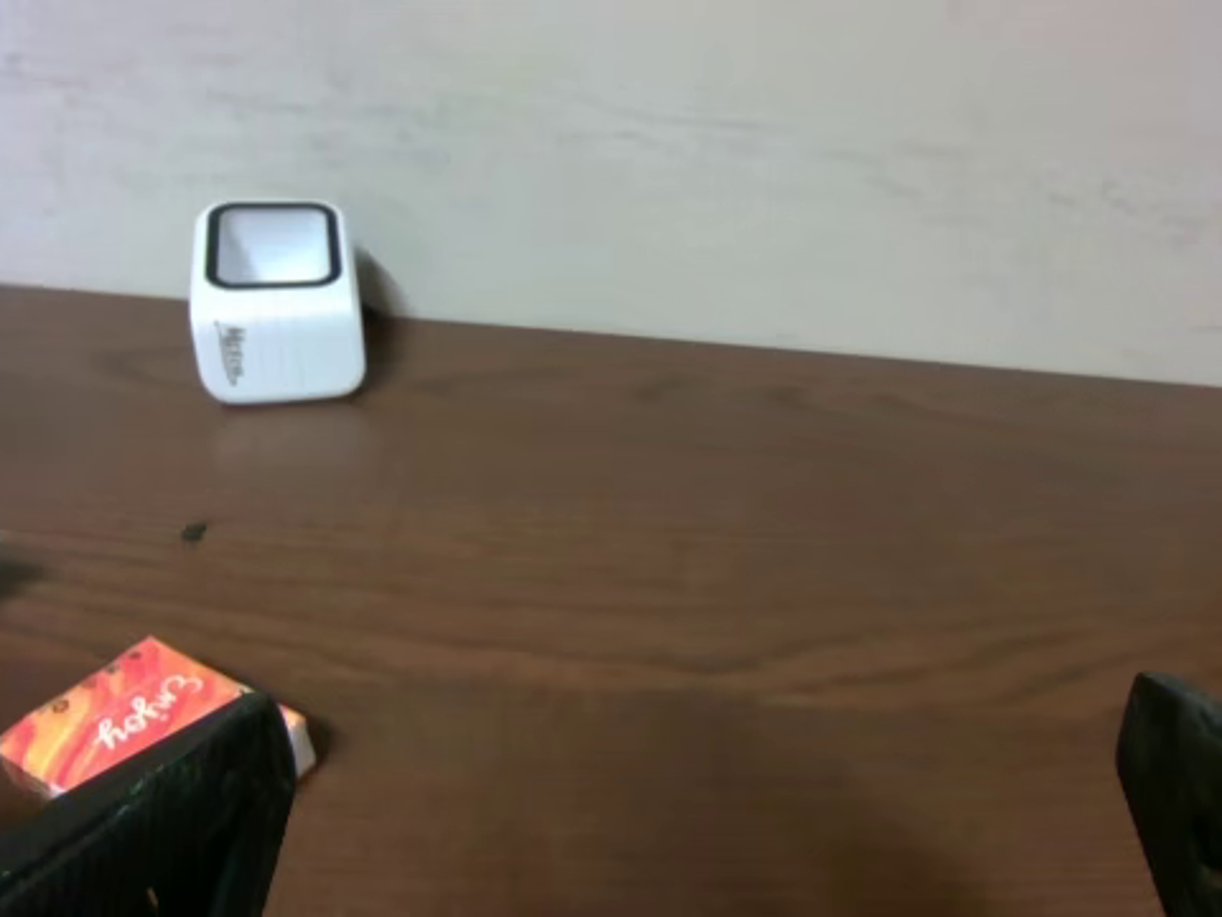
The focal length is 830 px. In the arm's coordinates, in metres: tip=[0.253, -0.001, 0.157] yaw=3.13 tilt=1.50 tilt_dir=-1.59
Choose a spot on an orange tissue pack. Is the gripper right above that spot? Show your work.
Orange tissue pack: at (154, 689)
Where the gripper would land: below the image
Offset right in the image: about -0.161 m
Offset up in the image: about 0.125 m
Image right, in the arm's axes = (cos(yaw), sin(yaw)) = (cos(3.13), sin(3.13)) = (-1.000, 0.012)
Image up, in the arm's axes = (-sin(yaw), cos(yaw)) = (-0.012, -1.000)
Move = offset right * image right + offset up * image up = -0.161 * (-1.000, 0.012) + 0.125 * (-0.012, -1.000) = (0.160, -0.127) m
Goal = tip + move = (0.253, -0.001) + (0.160, -0.127) = (0.413, -0.128) m
Distance to move = sqrt(0.160^2 + (-0.127)^2) = 0.204 m
Lined up (within 0.02 m)? 0.204 >= 0.02, so no
